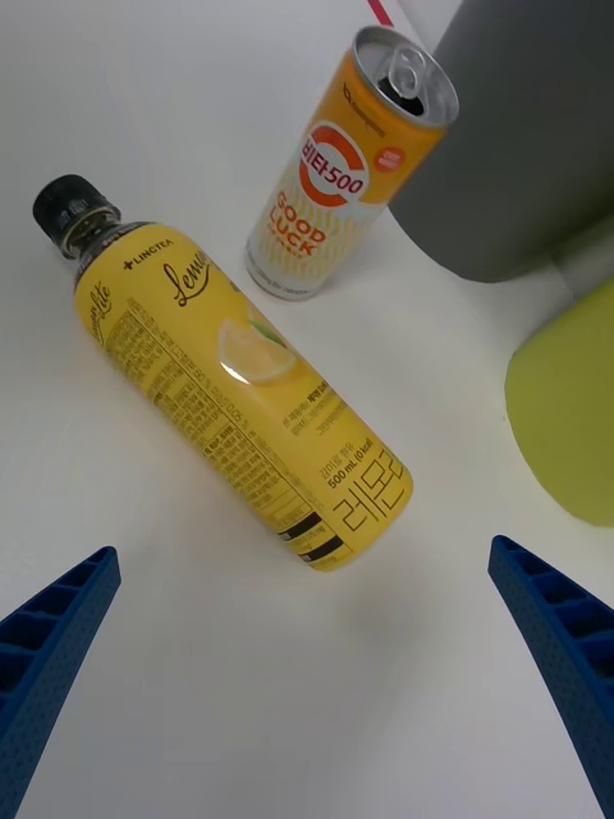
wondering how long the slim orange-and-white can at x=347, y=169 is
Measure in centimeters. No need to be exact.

It measures roughly 14 centimeters.

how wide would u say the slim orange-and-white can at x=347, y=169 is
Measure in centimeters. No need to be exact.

Maybe 5 centimeters.

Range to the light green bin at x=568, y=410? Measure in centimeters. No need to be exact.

31 centimeters or so.

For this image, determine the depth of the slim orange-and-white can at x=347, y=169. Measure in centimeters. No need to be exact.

I'd estimate 22 centimeters.

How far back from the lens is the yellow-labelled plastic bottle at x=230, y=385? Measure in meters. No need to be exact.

I'd estimate 0.20 meters.

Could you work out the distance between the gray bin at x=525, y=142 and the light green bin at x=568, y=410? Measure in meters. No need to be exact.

~0.16 meters

